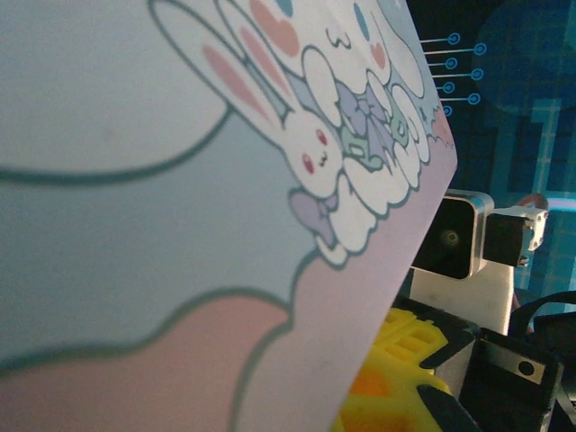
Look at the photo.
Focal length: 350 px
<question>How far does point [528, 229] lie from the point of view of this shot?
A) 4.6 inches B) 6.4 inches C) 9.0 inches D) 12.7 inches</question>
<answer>B</answer>
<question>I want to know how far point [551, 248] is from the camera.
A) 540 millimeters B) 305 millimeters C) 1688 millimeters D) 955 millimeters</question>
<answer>A</answer>
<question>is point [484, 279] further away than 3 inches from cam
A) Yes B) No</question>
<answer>A</answer>
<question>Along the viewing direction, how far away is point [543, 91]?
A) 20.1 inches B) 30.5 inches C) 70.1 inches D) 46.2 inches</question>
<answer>A</answer>
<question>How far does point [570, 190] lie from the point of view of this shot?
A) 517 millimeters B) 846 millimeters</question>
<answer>A</answer>
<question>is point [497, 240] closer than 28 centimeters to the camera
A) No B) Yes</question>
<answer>B</answer>
